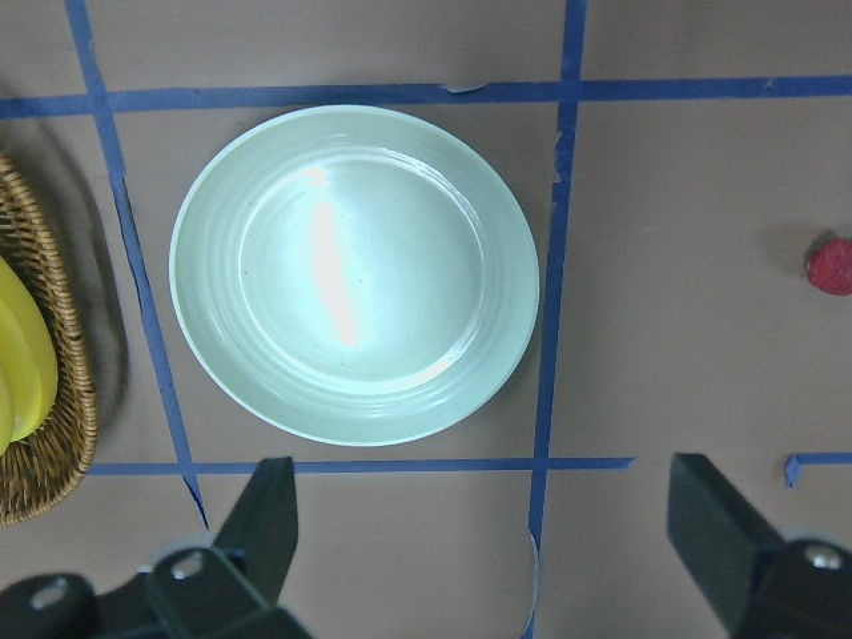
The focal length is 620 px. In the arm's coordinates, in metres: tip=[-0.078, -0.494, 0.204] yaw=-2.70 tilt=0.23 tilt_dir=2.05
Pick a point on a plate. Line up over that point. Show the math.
Plate: pixel (353, 262)
Spot straight below the gripper: (460, 236)
Offset right in the picture ≈ -0.060 m
Offset up in the picture ≈ -0.014 m
Picture right, in the arm's axes = (cos(yaw), sin(yaw)) = (cos(-2.70), sin(-2.70)) = (-0.904, -0.427)
Picture up, in the arm's axes = (-sin(yaw), cos(yaw)) = (0.427, -0.904)
Move = offset right * picture right + offset up * picture up = -0.060 * (-0.904, -0.427) + (-0.014) * (0.427, -0.904) = (0.048, 0.038) m
New position = tip + move = (-0.078, -0.494) + (0.048, 0.038) = (-0.030, -0.456) m
Length of the move = sqrt(0.048^2 + 0.038^2) = 0.061 m
Lined up already (within 0.02 m)? 0.061 >= 0.02, so no
